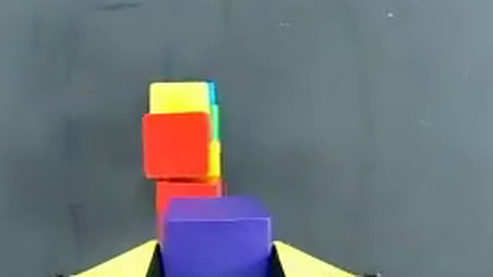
### Starting a slow upward pan at the bottom of the picture, which would a viewer see before the other: the yellow cube at 179,96 or the red cube at 179,139?
A) the red cube
B) the yellow cube
A

### With a gradient filter shading the upper part of the frame, which of the yellow cube at 179,96 or the purple cube at 218,238 receives heavier shading?
A) the purple cube
B) the yellow cube
B

